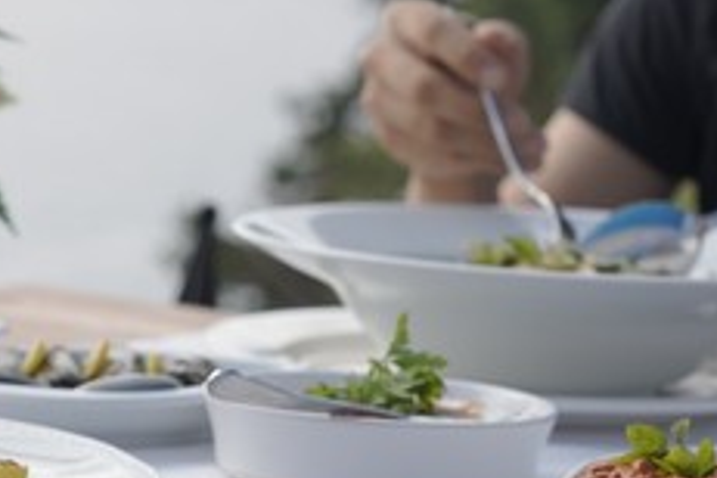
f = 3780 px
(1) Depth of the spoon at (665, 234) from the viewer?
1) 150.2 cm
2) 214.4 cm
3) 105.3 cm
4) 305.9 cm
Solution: 2) 214.4 cm
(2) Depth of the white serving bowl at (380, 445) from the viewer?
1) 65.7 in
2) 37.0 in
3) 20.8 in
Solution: 1) 65.7 in
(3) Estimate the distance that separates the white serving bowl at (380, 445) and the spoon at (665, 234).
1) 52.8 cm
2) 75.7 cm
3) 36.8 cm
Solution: 1) 52.8 cm
